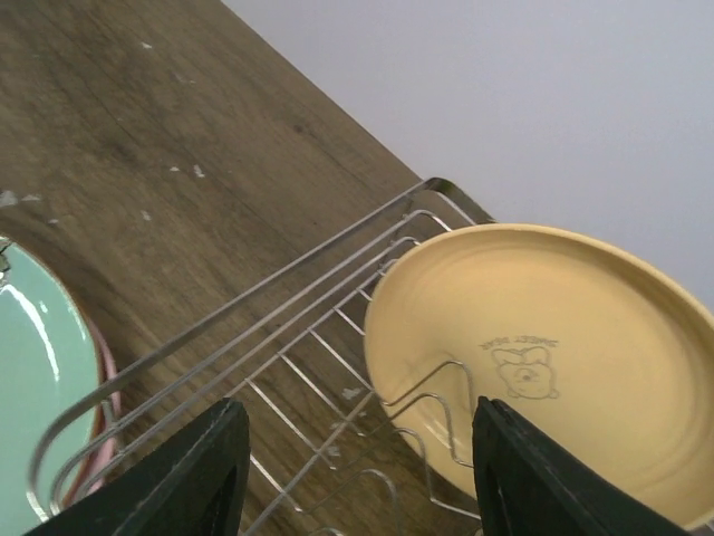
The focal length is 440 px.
The depth gap between the surface at column 47, row 317 and the farther surface at column 489, row 59 is 196 mm.
The depth of the surface at column 69, row 56 is 401 mm.
Measured in 3D, the distance from the surface at column 292, row 207 to the surface at column 489, row 59 is 243 mm.
Seen from the camera, of the surface at column 510, row 228 and the surface at column 267, row 202 the further one is the surface at column 267, row 202.
The surface at column 292, row 207 appears at a camera distance of 411 mm.
From the viewpoint of this photo, the surface at column 649, row 257 is 429 mm away.
Measured in 3D, the distance from the surface at column 69, row 56 to the surface at column 510, row 228 is 429 mm.
